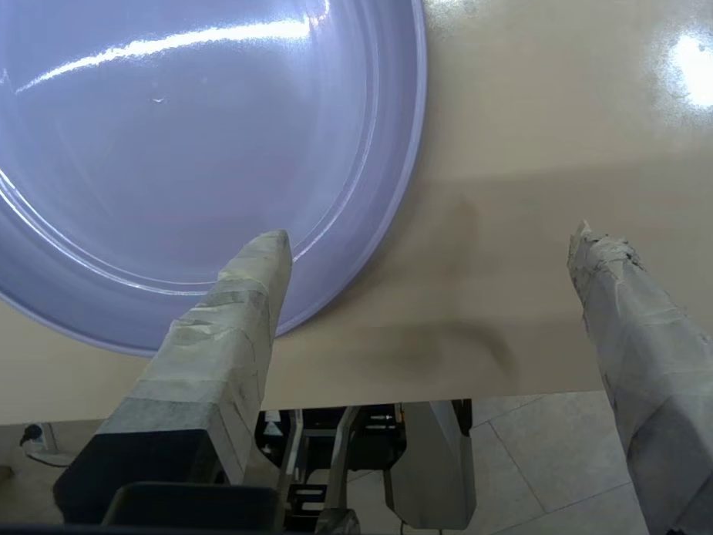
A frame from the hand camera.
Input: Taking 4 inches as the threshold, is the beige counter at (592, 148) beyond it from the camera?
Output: Yep.
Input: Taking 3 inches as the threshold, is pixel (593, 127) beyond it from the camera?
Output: Yep.
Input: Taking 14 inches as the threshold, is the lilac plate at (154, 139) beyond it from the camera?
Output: Nope.
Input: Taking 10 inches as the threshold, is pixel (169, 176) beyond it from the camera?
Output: Nope.
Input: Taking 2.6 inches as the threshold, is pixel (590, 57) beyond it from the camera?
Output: Yep.
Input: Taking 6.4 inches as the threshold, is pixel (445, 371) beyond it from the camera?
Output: Yep.
